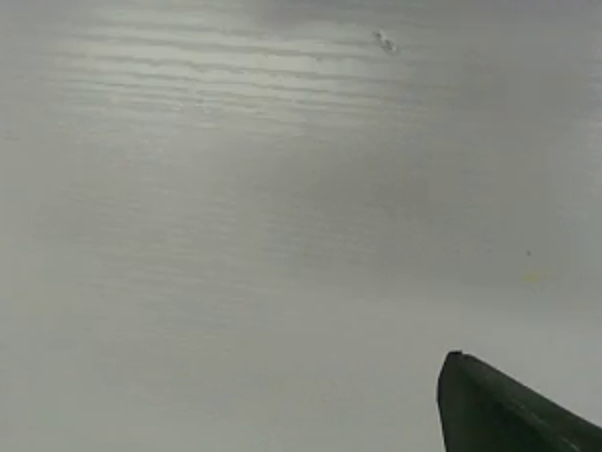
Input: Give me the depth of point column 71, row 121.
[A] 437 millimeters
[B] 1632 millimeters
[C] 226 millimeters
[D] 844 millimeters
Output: [C]
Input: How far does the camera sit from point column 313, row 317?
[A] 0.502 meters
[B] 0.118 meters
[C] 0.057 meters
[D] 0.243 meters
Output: [D]
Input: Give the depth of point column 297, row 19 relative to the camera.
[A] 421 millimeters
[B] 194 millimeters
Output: [B]
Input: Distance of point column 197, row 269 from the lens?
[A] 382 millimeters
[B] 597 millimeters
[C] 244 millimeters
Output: [C]
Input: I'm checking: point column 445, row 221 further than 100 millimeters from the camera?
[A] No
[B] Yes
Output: [B]
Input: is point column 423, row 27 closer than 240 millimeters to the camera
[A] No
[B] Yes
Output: [B]
